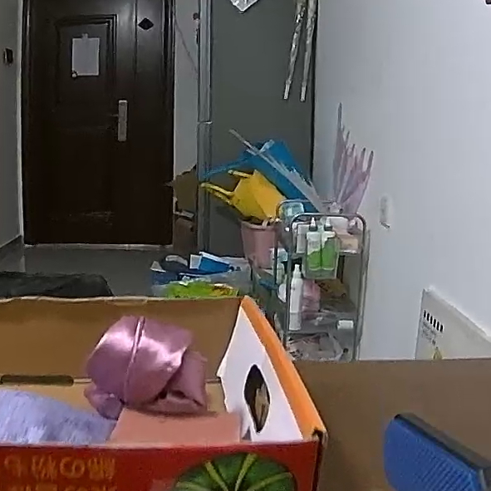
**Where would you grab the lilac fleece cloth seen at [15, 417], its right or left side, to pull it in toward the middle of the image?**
right

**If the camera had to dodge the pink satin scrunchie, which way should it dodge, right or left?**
right

